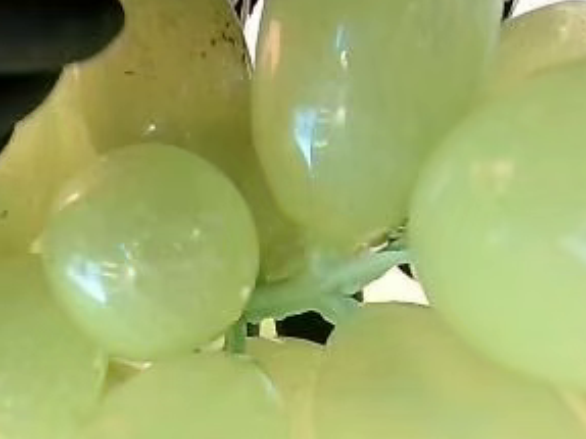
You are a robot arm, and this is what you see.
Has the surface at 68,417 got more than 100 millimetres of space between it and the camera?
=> nope
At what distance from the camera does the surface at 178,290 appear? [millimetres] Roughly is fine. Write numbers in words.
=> seventy-eight millimetres
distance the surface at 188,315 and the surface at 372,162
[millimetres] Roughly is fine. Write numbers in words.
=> twenty-nine millimetres
